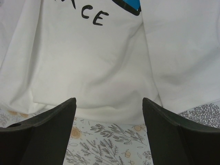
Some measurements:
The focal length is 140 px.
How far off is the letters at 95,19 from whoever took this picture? About 23 cm.
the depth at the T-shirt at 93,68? I'd estimate 25 cm.
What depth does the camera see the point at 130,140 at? Around 25 cm.
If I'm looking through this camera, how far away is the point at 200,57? It's 19 cm away.
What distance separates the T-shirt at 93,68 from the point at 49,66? Just about 10 cm.
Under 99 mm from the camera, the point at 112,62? Nope.
